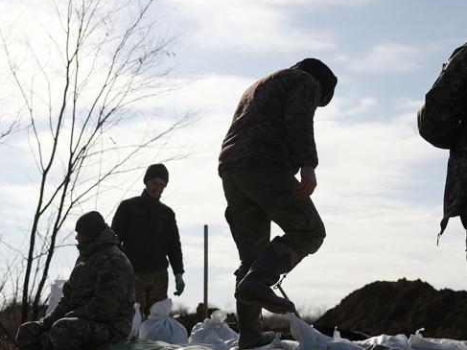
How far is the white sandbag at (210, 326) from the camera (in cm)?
618.8
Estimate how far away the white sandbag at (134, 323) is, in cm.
609.4
